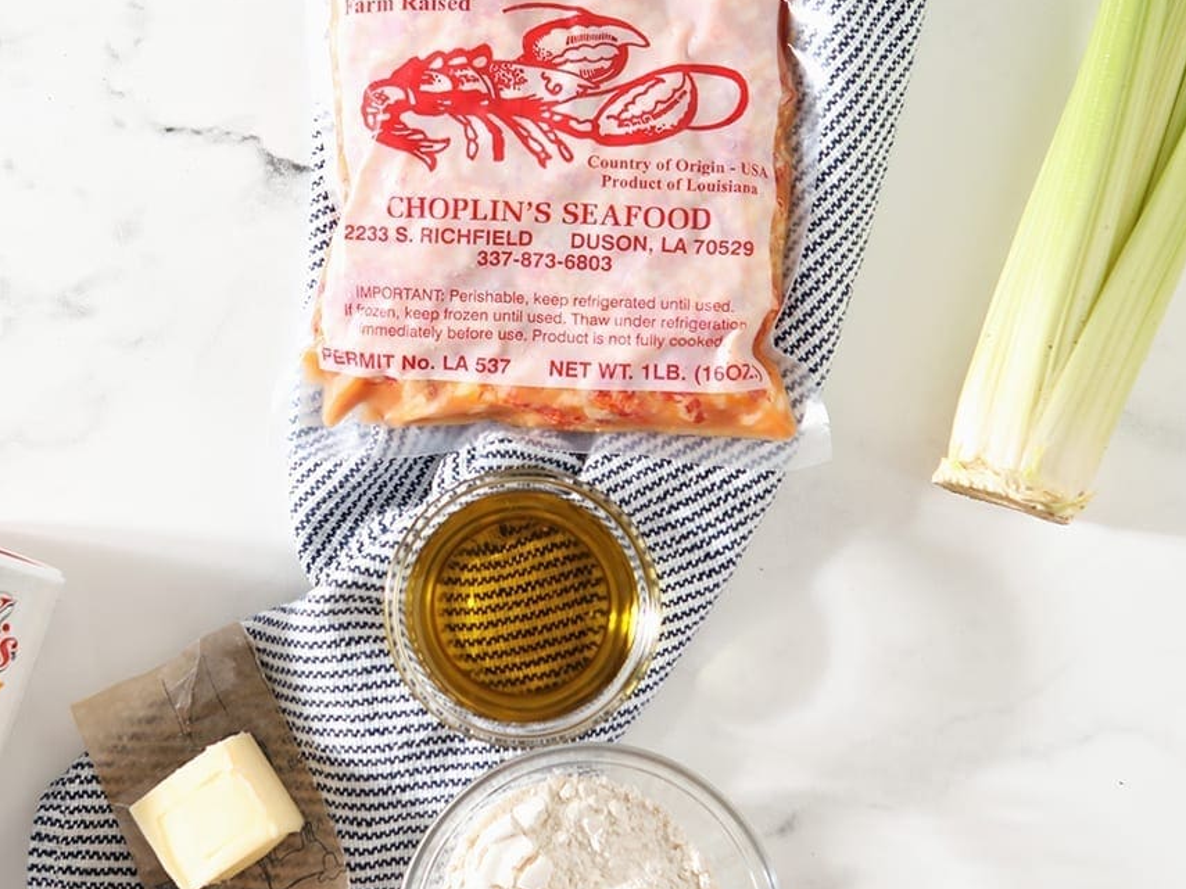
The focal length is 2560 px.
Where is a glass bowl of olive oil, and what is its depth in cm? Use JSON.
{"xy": [522, 606], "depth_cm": 77.7}
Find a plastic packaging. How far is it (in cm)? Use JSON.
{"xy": [573, 88], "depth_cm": 77.6}
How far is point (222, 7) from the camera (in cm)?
81.3
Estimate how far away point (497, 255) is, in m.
0.78
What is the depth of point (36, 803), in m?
0.79
